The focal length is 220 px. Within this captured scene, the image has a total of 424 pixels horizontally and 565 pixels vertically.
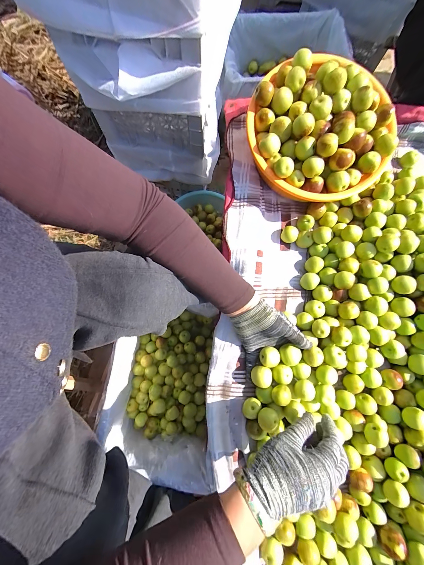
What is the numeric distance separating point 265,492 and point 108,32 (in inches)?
27.24

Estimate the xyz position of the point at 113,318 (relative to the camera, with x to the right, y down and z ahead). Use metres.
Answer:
(-0.127, 0.047, 0.284)

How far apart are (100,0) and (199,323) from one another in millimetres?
679

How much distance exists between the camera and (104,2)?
34.7 centimetres

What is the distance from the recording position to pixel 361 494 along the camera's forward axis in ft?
1.183

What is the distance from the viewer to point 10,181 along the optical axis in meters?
0.179

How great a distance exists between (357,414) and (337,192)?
390 millimetres

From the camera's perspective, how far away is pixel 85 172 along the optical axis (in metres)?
0.218

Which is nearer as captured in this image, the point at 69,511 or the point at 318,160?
the point at 69,511

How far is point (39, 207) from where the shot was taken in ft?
0.673

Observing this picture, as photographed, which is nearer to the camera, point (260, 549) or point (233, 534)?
point (233, 534)

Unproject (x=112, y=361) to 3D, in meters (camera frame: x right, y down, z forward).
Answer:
(-0.240, 0.192, 0.531)

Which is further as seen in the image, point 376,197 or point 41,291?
point 376,197

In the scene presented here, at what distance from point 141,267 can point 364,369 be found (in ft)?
1.356

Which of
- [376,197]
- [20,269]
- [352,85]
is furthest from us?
[376,197]

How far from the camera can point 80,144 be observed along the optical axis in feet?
0.718

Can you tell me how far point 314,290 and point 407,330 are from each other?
17.2cm

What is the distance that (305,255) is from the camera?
0.452 metres

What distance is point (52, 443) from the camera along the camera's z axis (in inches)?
13.21

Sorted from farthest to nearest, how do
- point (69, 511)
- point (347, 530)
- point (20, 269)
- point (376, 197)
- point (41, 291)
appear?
1. point (376, 197)
2. point (347, 530)
3. point (69, 511)
4. point (41, 291)
5. point (20, 269)

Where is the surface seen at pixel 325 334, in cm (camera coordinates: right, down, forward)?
(19.4, 9.0, 37.6)

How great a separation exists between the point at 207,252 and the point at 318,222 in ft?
0.913

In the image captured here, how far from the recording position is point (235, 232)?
430 millimetres
